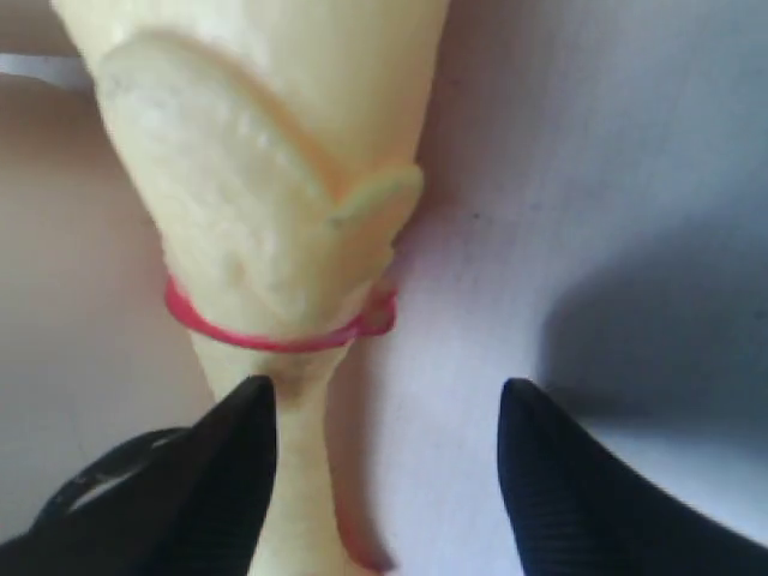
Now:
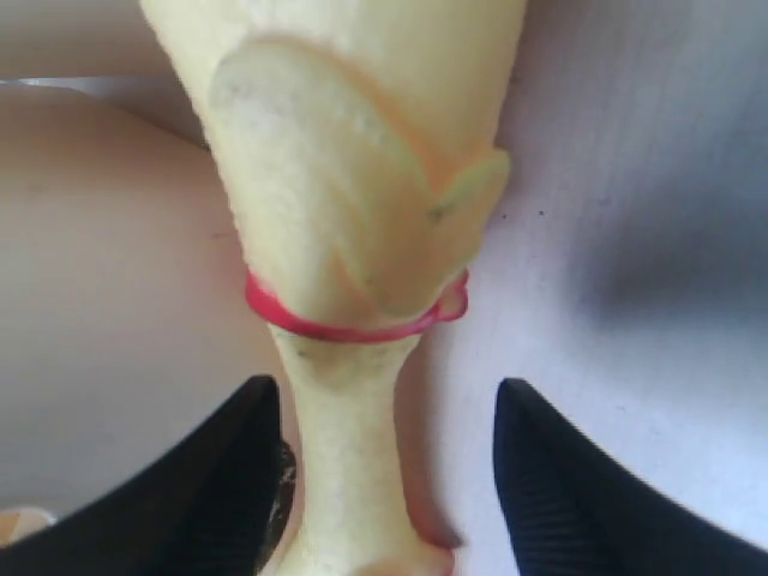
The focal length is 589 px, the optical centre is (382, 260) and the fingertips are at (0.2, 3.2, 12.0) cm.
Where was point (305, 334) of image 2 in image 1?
[218, 341]
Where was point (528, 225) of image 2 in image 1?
[462, 235]
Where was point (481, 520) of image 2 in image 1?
[413, 543]
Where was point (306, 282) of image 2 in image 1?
[211, 286]
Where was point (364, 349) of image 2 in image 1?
[281, 359]
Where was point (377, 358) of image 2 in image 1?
[296, 369]
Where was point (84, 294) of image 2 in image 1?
out of view
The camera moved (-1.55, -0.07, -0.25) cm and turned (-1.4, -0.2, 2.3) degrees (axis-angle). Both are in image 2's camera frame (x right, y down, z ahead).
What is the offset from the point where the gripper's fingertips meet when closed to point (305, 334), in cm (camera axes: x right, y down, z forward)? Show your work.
In image 1: (218, 341)
Lens distortion: small
Without the rotation = (218, 341) rotated by (1.4, 0.2, -2.3) degrees = (224, 333)
Shift in x = 224 - 305 = -81 px
Pixels from centre = 224 - 382 = -158 px
Depth = (focal length · move right - pixels from centre · move ahead) / shift = (589 · (-1.55) - (-158) · (-0.25)) / (-81) = (-912.95 - 39.5) / (-81) = -952.45 / (-81) = 11.8 cm
Right of the camera = (x - centre x) · depth / focal length = (305 - 382) · 11.8 / 589 = -1.5 cm
Down from the camera = (y - centre y) · depth / focal length = (334 - 260) · 11.8 / 589 = 1.5 cm
From the fingertips = (right, down, depth) - fingertips = (-1.5, 1.5, 11.8) - (0.2, 3.2, 12.0) = (-1.7, -1.7, -0.2) cm
If I closed now, would that point be between the fingertips? maybe
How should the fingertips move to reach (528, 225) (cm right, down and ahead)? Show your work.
In image 1: (462, 235)
Lens distortion: small
Without the rotation = (462, 235) rotated by (1.4, 0.2, -2.3) degrees = (463, 217)
Shift in x = 463 - 528 = -65 px
Pixels from centre = 463 - 382 = 81 px
Depth = (focal length · move right - pixels from centre · move ahead) / shift = (589 · (-1.55) - 81 · (-0.25)) / (-65) = (-912.95 - (-20.25)) / (-65) = -892.7 / (-65) = 13.7 cm
Right of the camera = (x - centre x) · depth / focal length = (528 - 382) · 13.7 / 589 = 3.4 cm
Down from the camera = (y - centre y) · depth / focal length = (225 - 260) · 13.7 / 589 = -0.8 cm
From the fingertips = (right, down, depth) - fingertips = (3.4, -0.8, 13.7) - (0.2, 3.2, 12.0) = (3.2, -4.0, 1.7) cm
If I closed now, would that point be between the fingertips? no
